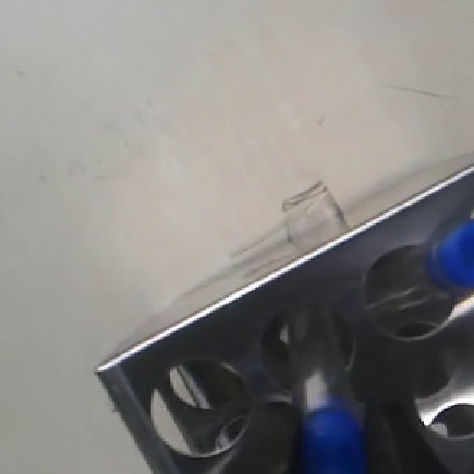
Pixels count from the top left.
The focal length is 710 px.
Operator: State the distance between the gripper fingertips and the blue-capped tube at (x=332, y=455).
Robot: Approximately 0.7 cm.
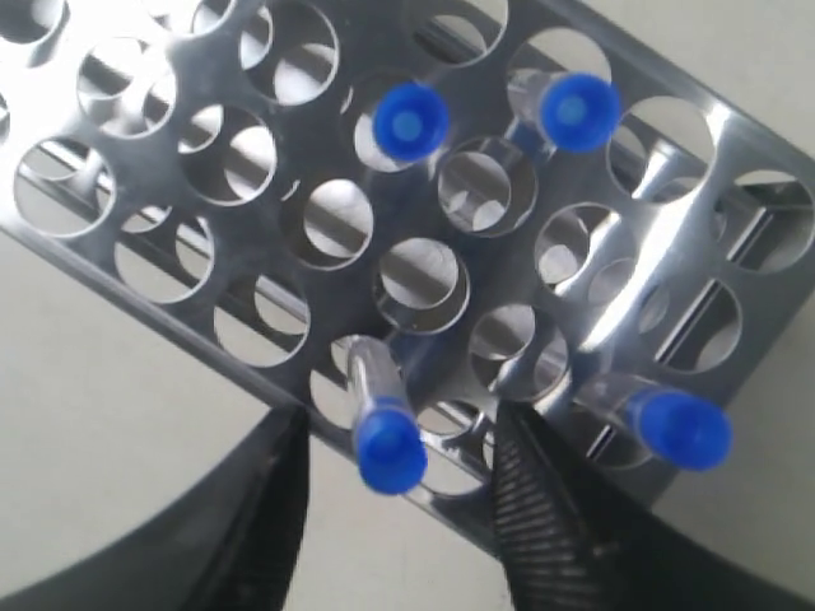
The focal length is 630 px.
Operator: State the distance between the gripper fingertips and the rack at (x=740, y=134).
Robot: Approximately 9.4 cm.
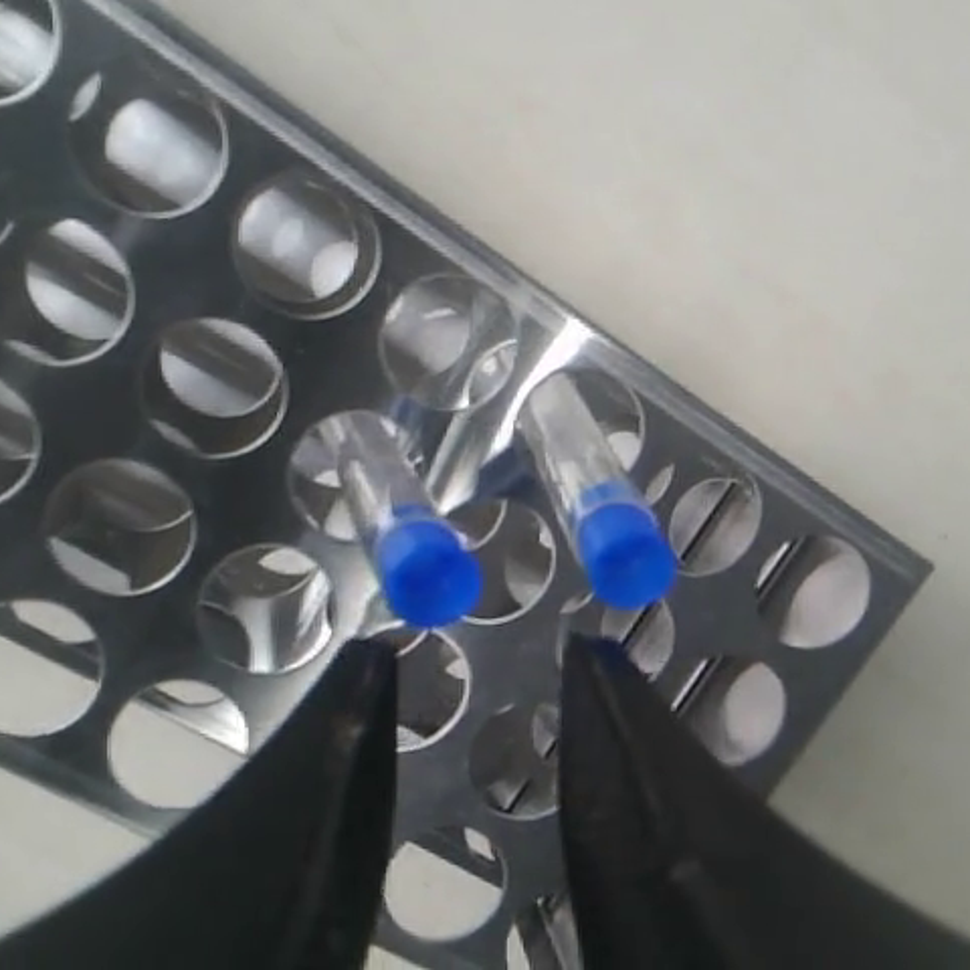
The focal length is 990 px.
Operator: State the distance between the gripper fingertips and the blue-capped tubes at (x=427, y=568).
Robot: Approximately 1.8 cm.
